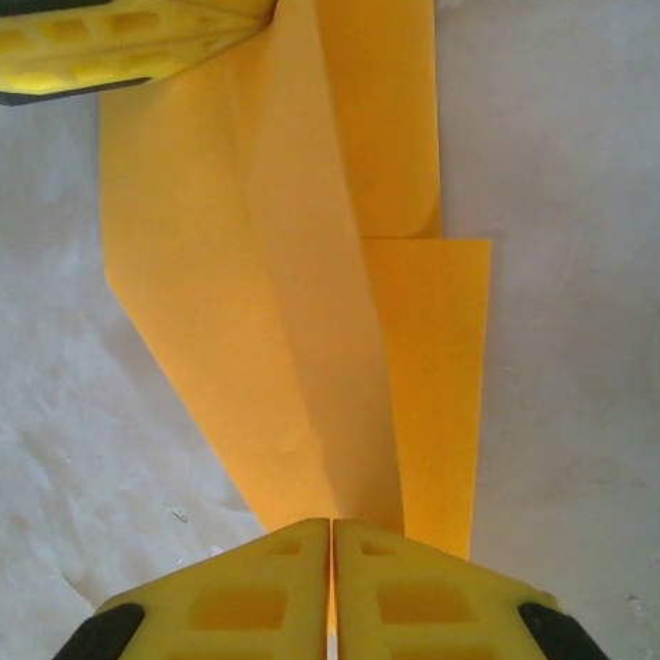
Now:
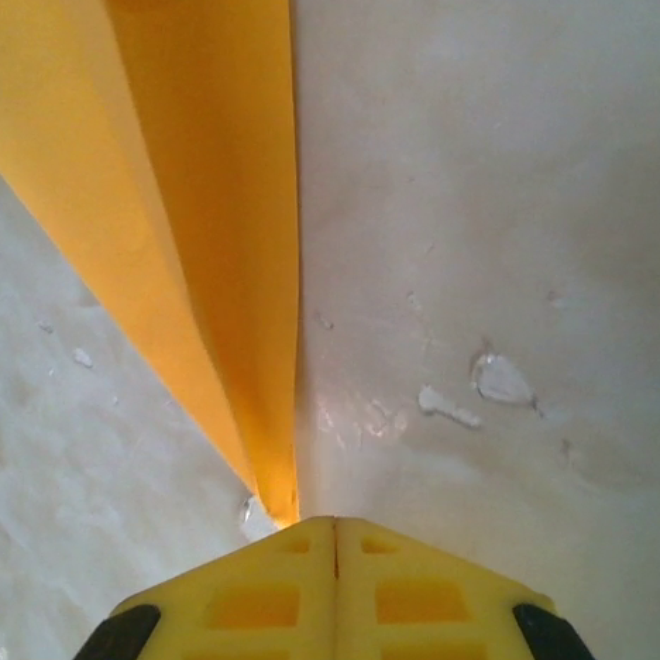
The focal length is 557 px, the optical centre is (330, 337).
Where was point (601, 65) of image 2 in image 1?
out of view
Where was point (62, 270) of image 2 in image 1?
[207, 466]
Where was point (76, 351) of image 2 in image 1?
[213, 548]
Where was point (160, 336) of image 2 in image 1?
hidden
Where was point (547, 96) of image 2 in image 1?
out of view
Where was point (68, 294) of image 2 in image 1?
[211, 491]
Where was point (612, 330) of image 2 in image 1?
out of view
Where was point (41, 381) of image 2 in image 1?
[168, 567]
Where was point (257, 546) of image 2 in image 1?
on the gripper
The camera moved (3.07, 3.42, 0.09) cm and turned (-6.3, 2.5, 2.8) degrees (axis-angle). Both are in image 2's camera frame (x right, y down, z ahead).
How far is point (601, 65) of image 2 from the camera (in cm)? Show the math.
In image 1: out of view, so can't triangulate
Estimated depth ≈ 6.8 cm
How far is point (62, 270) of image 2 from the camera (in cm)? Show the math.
In image 1: (207, 466)
Lens distortion: small
Corrected for the turn = (207, 466) rotated by (6.3, -2.5, -2.8) degrees = (189, 410)
Parallax in y = 410 - 270 = 140 px
Pixels from centre = 410 - 337 = 73 px
Depth = (focal length * move down - pixels from centre * move ahead) / parallax = (557 * 3.42 - 73 * 0.09) / 140 = (1904.94 - 6.57) / 140 = 1898.37 / 140 = 13.6 cm
